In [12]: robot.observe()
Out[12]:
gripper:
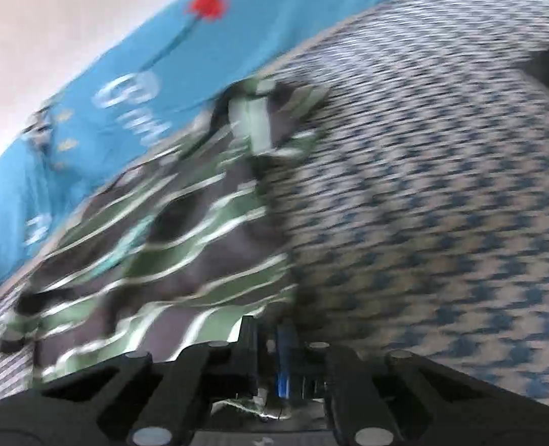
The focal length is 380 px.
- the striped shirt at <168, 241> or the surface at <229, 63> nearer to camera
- the striped shirt at <168, 241>
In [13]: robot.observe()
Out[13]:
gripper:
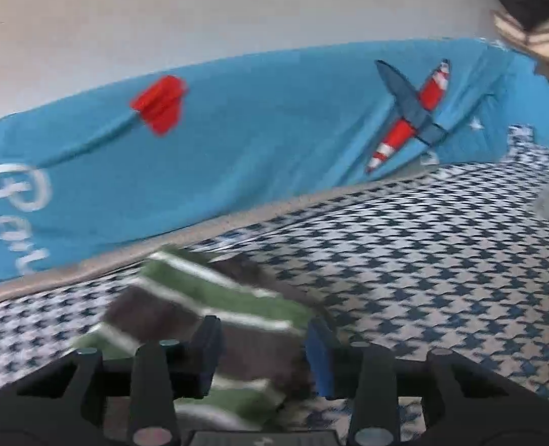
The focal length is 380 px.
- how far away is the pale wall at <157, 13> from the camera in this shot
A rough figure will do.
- 39 cm
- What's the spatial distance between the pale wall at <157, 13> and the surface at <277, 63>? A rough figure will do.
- 16 cm
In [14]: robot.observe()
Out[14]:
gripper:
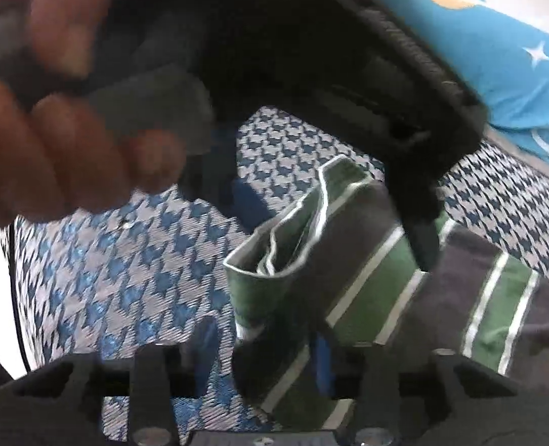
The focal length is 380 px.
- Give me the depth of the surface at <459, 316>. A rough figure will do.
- 21 cm
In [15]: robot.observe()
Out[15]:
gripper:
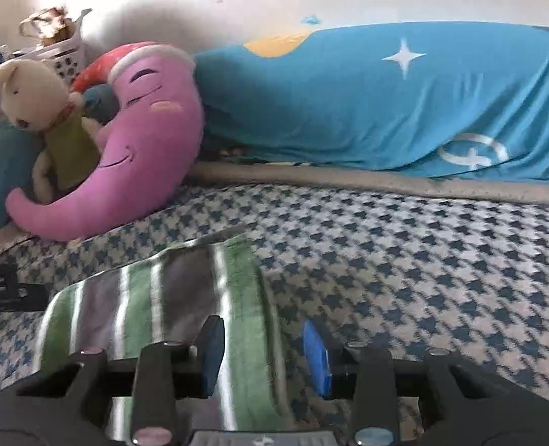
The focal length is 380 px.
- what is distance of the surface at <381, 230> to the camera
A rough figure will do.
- 33 cm
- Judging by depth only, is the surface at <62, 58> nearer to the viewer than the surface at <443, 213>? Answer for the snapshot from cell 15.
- no
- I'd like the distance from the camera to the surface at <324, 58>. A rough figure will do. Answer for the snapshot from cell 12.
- 44 cm
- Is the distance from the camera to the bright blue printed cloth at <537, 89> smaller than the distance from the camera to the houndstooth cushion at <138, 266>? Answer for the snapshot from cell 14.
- no
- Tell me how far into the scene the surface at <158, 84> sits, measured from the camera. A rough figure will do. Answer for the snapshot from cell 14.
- 11 cm
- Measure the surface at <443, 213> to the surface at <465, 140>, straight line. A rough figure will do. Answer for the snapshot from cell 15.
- 9 cm
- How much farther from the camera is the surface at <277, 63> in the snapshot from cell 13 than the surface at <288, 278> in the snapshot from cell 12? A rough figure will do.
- 13 cm
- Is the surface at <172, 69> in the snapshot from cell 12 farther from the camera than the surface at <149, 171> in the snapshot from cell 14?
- yes
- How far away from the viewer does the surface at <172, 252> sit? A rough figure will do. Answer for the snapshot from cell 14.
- 23 cm
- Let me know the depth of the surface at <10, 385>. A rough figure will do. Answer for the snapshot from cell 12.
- 38 cm
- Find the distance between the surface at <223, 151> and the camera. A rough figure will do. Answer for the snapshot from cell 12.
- 40 cm
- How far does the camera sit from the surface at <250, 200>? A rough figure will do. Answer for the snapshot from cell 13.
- 40 cm
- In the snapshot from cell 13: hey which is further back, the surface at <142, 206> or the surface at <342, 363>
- the surface at <142, 206>
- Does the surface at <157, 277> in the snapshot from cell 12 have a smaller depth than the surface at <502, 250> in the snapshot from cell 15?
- no
